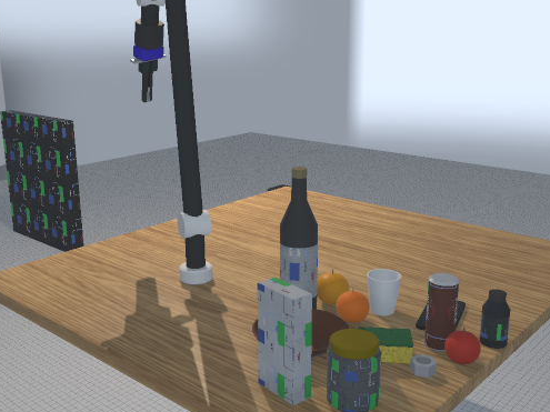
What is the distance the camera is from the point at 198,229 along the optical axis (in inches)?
57.46

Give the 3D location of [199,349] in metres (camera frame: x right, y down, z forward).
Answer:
(-0.138, 0.262, 1.201)

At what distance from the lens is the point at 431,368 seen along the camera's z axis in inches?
43.67

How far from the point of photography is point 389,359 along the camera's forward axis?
1152mm

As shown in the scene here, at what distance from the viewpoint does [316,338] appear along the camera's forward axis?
1.235 m

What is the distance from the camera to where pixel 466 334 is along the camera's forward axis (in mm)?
1141

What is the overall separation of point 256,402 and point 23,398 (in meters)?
1.522

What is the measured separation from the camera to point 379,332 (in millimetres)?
1183

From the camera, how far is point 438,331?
3.877ft

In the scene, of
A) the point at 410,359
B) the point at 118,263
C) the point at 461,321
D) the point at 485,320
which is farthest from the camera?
the point at 118,263

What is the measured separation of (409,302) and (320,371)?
349 millimetres

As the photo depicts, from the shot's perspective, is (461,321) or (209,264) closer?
(461,321)

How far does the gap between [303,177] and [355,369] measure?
1.374 ft

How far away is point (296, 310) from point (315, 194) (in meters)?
1.274

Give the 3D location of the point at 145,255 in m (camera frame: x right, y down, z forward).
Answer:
(-0.332, 0.128, 1.670)

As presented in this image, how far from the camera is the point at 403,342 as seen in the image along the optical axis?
3.764 ft

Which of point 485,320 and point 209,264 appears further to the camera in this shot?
point 209,264
